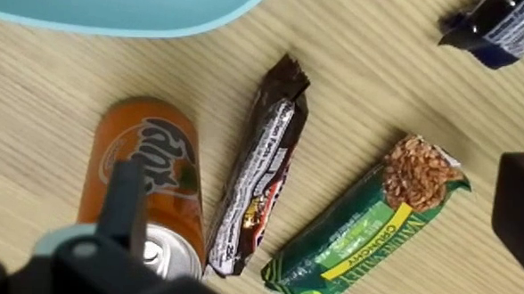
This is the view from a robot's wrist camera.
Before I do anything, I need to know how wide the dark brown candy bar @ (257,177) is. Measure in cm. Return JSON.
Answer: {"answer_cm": 2.9}
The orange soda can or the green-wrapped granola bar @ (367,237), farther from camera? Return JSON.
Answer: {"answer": "green-wrapped granola bar"}
